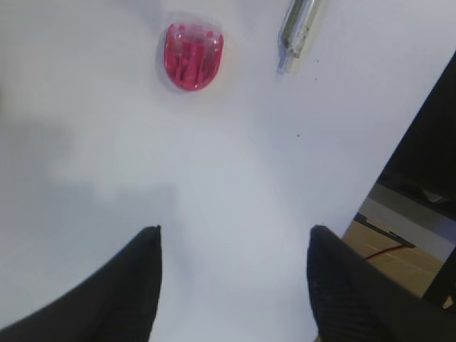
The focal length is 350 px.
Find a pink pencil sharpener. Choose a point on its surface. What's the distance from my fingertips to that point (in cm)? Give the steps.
Where the fingertips would meet: pixel (235, 252), depth ≈ 12.0 cm
Pink pencil sharpener: pixel (194, 45), depth ≈ 22.4 cm
Forward = object depth − fingertip depth = 22.4 − 12.0 = 10.4 cm
Right of the fingertips ≈ -2.4 cm
Down from the fingertips ≈ -10.4 cm
Straight-line distance = √(forward² + right² + down²) = √(10.4² + (-2.4)² + (-10.4)²) = 14.9 cm
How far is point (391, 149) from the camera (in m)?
0.257
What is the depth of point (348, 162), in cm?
25.8
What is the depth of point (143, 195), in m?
0.261
